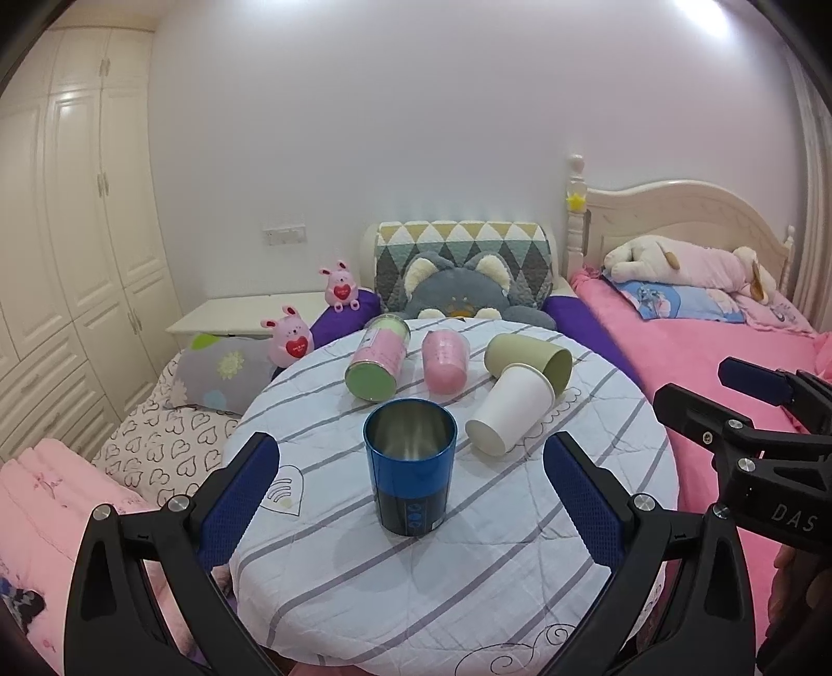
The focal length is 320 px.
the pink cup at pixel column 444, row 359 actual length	87 millimetres
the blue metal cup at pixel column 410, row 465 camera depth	192 millimetres
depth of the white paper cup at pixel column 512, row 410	300 millimetres
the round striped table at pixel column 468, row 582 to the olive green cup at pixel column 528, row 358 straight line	252 millimetres
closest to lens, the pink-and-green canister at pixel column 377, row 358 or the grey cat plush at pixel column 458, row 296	the pink-and-green canister
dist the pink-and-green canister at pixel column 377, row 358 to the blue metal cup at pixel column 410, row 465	205 millimetres
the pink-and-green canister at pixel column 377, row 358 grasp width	61 millimetres
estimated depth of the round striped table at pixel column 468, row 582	194 millimetres
